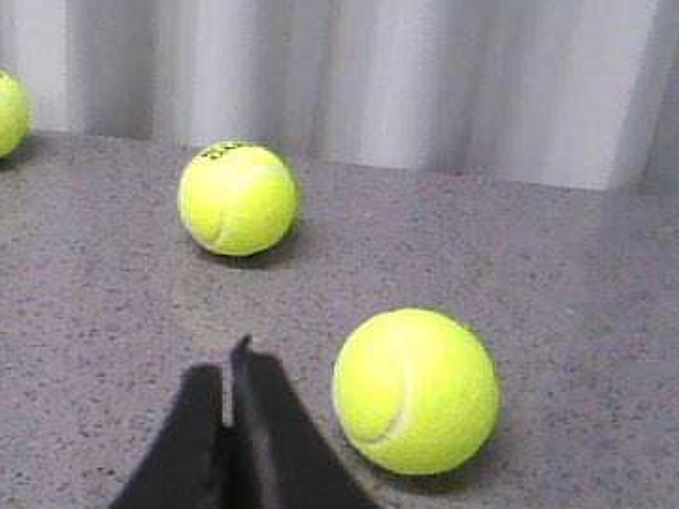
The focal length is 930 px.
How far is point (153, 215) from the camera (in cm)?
57.5
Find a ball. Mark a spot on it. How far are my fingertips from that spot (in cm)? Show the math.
Where the fingertips would meet: at (240, 429), depth ~ 11.7 cm
Ball: at (415, 391), depth ~ 35.6 cm
Forward = object depth - fingertip depth = 35.6 - 11.7 = 23.9 cm
Right of the fingertips ~ 7.3 cm
Down from the fingertips ~ 5.1 cm
Total distance = sqrt(forward**2 + right**2 + down**2) = sqrt(23.9**2 + 7.3**2 + 5.1**2) = 25.5 cm
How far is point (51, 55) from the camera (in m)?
0.662
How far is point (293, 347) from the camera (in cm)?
46.0
